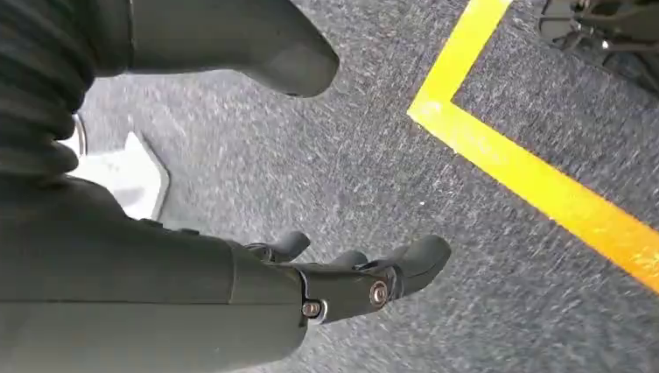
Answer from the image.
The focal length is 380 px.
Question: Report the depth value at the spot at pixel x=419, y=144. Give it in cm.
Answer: About 80.4 cm from the camera.

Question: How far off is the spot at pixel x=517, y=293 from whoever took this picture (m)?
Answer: 0.694 m.

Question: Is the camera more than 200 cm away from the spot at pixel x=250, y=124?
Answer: No

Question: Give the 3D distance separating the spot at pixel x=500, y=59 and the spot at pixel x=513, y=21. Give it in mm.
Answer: I get 65 mm.

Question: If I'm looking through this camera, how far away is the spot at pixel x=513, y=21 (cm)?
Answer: It's roughly 66.1 cm from the lens.

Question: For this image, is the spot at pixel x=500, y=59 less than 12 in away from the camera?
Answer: No

